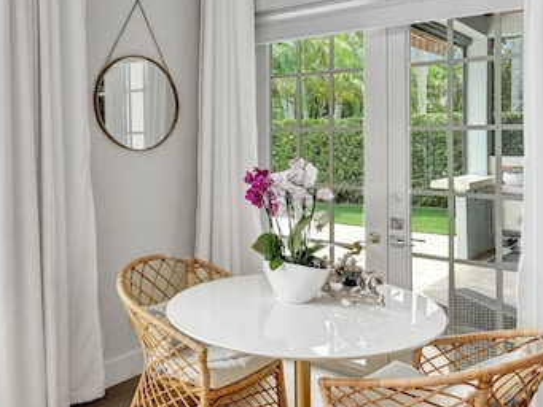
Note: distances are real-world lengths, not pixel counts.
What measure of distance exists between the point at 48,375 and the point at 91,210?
730 millimetres

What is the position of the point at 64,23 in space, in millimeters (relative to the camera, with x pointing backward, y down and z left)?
(-2437, -818, 939)

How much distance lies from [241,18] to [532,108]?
153 centimetres

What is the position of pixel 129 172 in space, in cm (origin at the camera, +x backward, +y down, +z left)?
(-294, -17, 75)

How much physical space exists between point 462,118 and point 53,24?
6.16 feet

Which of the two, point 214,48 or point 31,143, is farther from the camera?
point 214,48

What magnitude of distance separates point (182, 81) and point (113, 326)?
140cm

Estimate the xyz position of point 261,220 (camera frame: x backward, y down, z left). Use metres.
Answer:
(-3.22, 0.09, 0.06)

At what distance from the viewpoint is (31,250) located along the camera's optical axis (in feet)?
7.53

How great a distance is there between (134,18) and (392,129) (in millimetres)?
1458

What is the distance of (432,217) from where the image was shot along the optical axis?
2.75 metres

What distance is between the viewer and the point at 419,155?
2737 millimetres

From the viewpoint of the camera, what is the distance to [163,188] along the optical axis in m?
3.13

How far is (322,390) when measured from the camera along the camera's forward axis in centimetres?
159

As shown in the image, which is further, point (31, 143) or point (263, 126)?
point (263, 126)

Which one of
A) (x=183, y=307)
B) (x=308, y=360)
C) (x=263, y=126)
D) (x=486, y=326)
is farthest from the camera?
(x=263, y=126)

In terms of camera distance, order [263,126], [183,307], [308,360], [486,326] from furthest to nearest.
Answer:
[263,126]
[486,326]
[183,307]
[308,360]

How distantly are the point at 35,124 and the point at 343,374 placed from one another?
200cm

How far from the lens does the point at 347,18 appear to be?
2.82m

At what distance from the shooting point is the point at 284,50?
10.3 feet

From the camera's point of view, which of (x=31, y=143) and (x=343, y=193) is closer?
(x=31, y=143)

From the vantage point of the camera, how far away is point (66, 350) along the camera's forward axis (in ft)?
8.17

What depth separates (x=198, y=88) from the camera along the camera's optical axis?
3294mm
